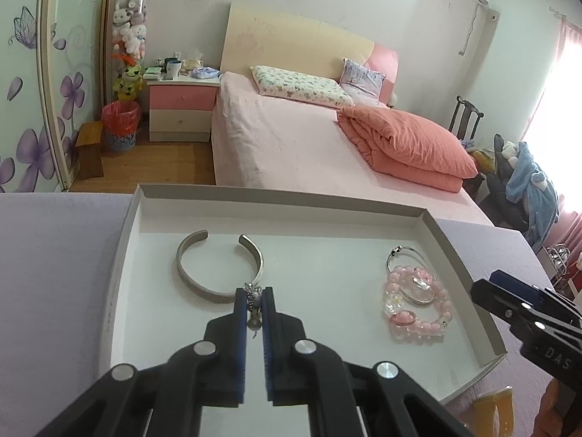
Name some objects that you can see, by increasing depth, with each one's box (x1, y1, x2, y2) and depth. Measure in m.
1. silver bangle: [176, 230, 264, 303]; 0.181 m
2. pearl bracelet: [383, 246, 452, 337]; 0.227 m
3. pink folded quilt: [337, 106, 478, 193]; 0.964 m
4. wooden stool: [75, 122, 104, 180]; 1.202 m
5. red trash can: [102, 100, 141, 151]; 1.395 m
6. floral pillow: [251, 65, 353, 109]; 1.439 m
7. pink white nightstand: [146, 75, 220, 142]; 1.564 m
8. floral pillow: [339, 59, 386, 107]; 1.745 m

